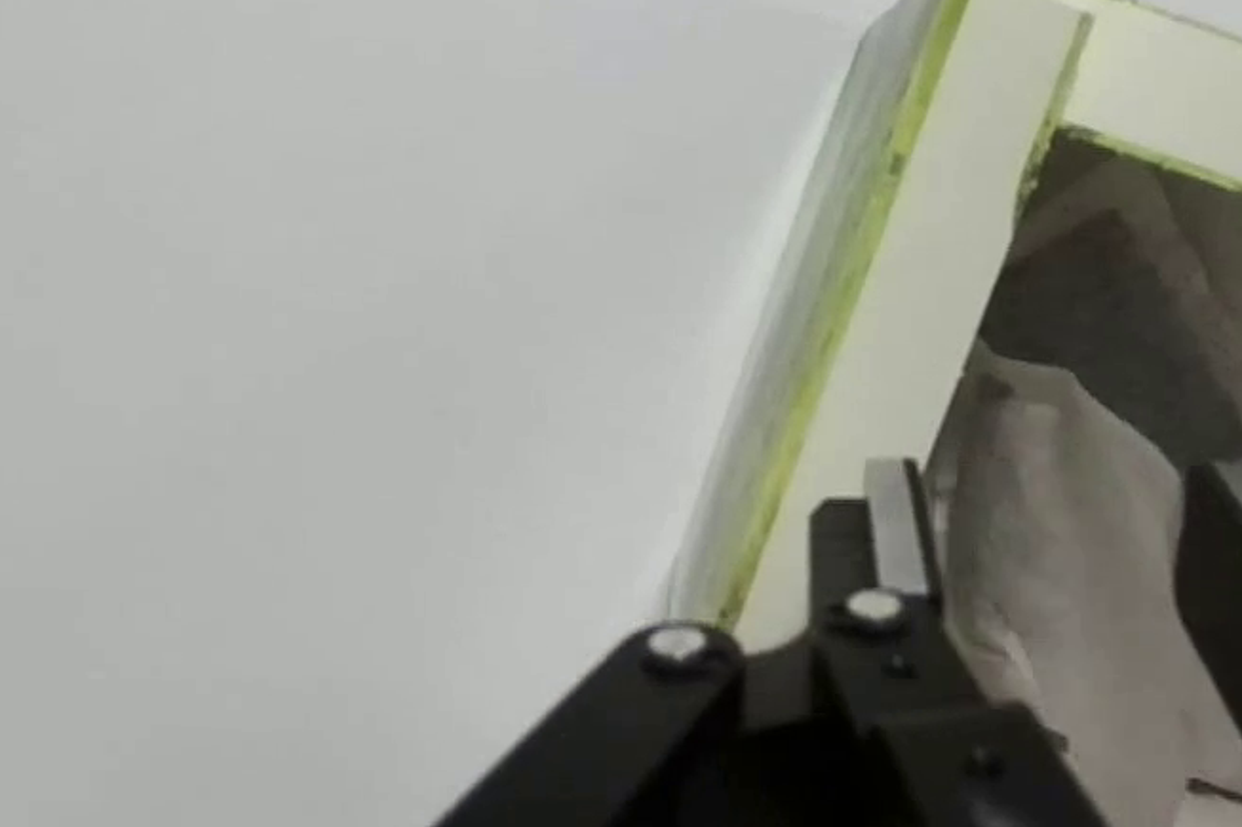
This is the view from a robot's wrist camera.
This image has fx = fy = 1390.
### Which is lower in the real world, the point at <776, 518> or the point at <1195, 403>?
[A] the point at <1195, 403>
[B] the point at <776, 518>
[A]

